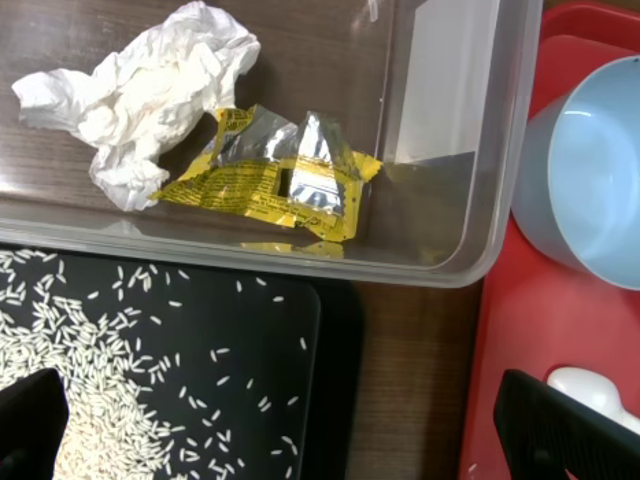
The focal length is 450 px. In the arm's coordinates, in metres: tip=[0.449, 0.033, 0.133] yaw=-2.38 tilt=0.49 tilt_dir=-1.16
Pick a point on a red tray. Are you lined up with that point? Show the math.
Red tray: pixel (562, 320)
Where the gripper would land: (235, 301)
Offset right in the image ~ 0.202 m
Offset up in the image ~ -0.017 m
Image right, in the arm's axes = (cos(yaw), sin(yaw)) = (cos(-2.38), sin(-2.38)) = (-0.724, -0.690)
Image up, in the arm's axes = (-sin(yaw), cos(yaw)) = (0.690, -0.724)
Move = offset right * image right + offset up * image up = 0.202 * (-0.724, -0.690) + (-0.017) * (0.690, -0.724) = (-0.158, -0.127) m
Goal = tip + move = (0.449, 0.033) + (-0.158, -0.127) = (0.291, -0.094) m
Distance to move = sqrt((-0.158)**2 + (-0.127)**2) = 0.203 m
Lined up (within 0.02 m)? 0.203 >= 0.02, so no
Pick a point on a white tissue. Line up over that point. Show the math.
White tissue: pixel (129, 109)
Where the gripper would land: (235, 301)
Offset right in the image ~ -0.048 m
Offset up in the image ~ 0.089 m
Image right, in the arm's axes = (cos(yaw), sin(yaw)) = (cos(-2.38), sin(-2.38)) = (-0.724, -0.690)
Image up, in the arm's axes = (-sin(yaw), cos(yaw)) = (0.690, -0.724)
Move = offset right * image right + offset up * image up = -0.048 * (-0.724, -0.690) + 0.089 * (0.690, -0.724) = (0.096, -0.031) m
Goal = tip + move = (0.449, 0.033) + (0.096, -0.031) = (0.545, 0.002) m
Distance to move = sqrt(0.096**2 + (-0.031)**2) = 0.101 m
Lined up before moving (within 0.02 m)? 0.101 >= 0.02, so no
